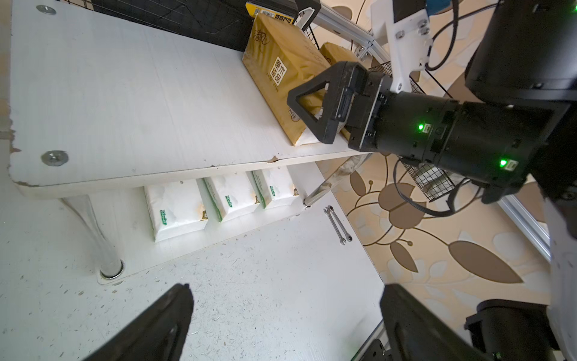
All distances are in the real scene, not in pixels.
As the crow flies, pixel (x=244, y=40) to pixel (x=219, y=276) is 45 centimetres.
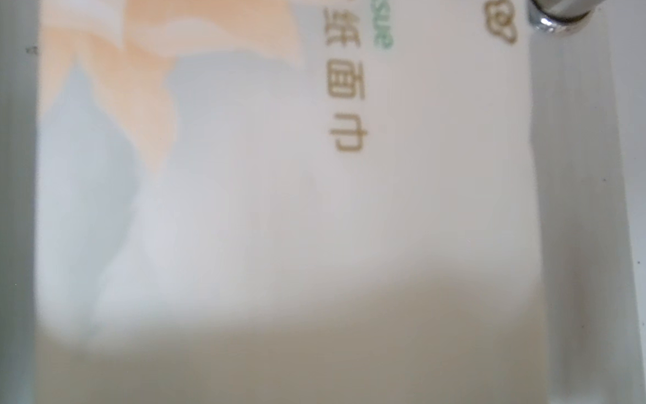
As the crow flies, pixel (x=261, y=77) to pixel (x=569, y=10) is 13 centimetres.
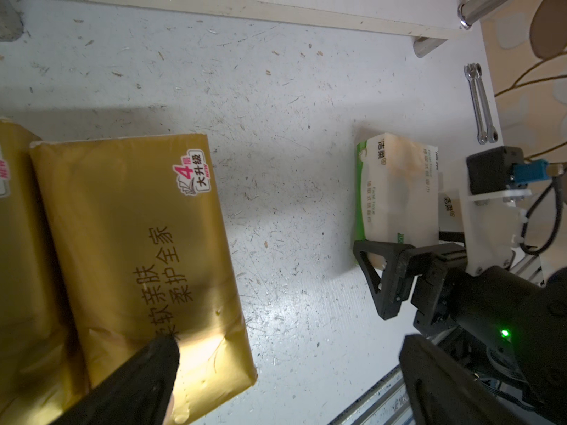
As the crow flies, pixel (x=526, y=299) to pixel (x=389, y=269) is 9 centimetres.
